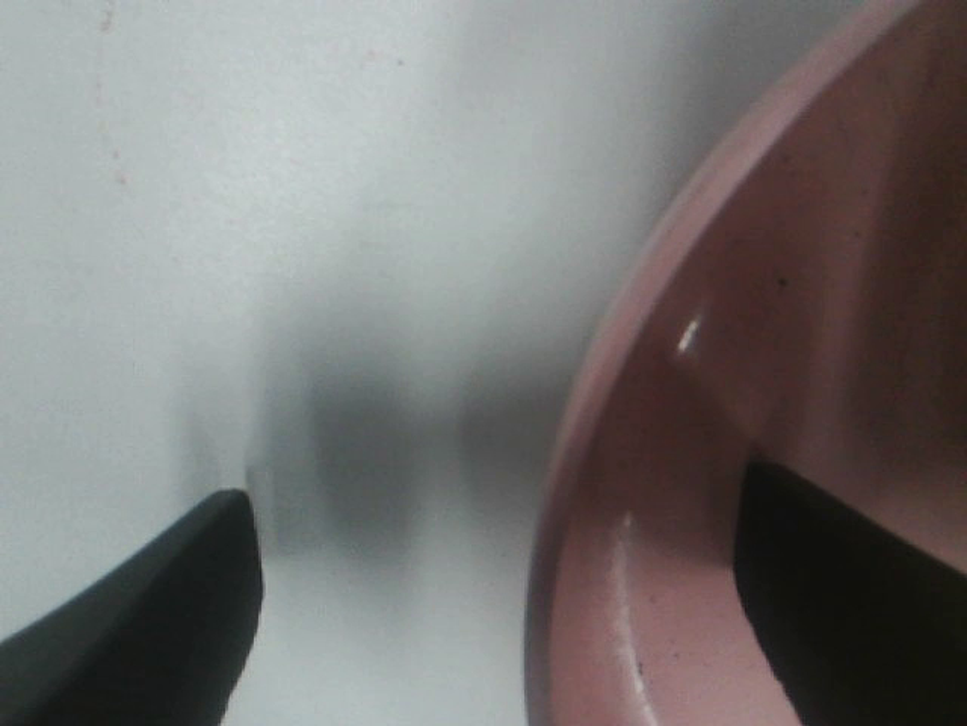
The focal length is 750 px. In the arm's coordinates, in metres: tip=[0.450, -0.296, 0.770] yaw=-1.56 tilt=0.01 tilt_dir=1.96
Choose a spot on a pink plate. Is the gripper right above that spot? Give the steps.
Pink plate: at (606, 439)
Where the gripper would land: (512, 549)
Gap right in the image ≈ 0.013 m
Gap up in the image ≈ 0.022 m
Image right, in the arm's axes = (cos(yaw), sin(yaw)) = (cos(-1.56), sin(-1.56)) = (0.011, -1.000)
Image up, in the arm's axes = (-sin(yaw), cos(yaw)) = (1.000, 0.011)
Move = gap right × image right + gap up × image up = 0.013 × (0.011, -1.000) + 0.022 × (1.000, 0.011) = (0.022, -0.013) m
Target = tip + move = (0.450, -0.296) + (0.022, -0.013) = (0.472, -0.309) m
Distance to move = √(0.022² + (-0.013)²) = 0.026 m
Lined up (within 0.02 m)? 0.026 ≥ 0.02, so no
